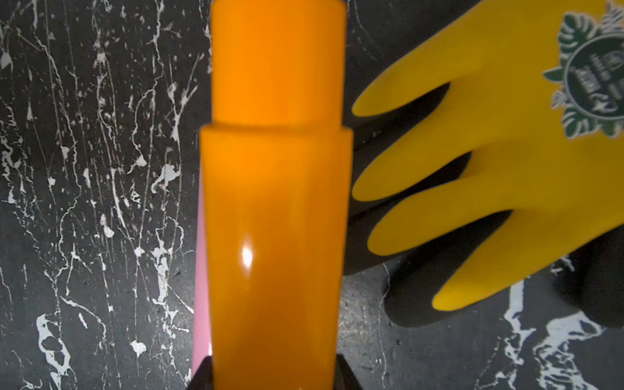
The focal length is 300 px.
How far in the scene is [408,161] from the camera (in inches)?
5.05

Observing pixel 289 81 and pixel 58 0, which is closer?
pixel 289 81

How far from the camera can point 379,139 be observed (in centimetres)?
13.7

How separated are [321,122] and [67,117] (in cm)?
18.4

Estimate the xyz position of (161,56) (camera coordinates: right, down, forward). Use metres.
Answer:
(-0.083, -0.071, 0.154)

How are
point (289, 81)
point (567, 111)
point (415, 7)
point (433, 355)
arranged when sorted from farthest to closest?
point (433, 355) → point (415, 7) → point (567, 111) → point (289, 81)

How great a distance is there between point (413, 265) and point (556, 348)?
0.08m

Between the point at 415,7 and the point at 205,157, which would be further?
the point at 415,7

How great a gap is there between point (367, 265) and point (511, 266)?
2.18 inches

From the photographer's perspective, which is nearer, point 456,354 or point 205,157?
point 205,157

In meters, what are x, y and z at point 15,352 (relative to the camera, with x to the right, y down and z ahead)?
(-0.222, 0.110, 0.191)

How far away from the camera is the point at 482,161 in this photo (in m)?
0.13

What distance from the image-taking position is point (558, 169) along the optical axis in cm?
12.2

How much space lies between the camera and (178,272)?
0.558 feet

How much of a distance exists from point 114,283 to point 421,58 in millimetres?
206

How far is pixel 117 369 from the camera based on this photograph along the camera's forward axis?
0.18 m

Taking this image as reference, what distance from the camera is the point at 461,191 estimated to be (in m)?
0.13

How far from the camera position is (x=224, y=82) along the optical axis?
60 mm

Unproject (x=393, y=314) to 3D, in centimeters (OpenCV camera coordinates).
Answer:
(3.9, 5.5, 15.1)

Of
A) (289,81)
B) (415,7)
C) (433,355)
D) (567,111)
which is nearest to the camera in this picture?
(289,81)

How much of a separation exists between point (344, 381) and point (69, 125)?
0.20m

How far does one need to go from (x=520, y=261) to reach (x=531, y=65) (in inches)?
2.75

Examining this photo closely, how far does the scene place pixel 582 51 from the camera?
12.1 cm
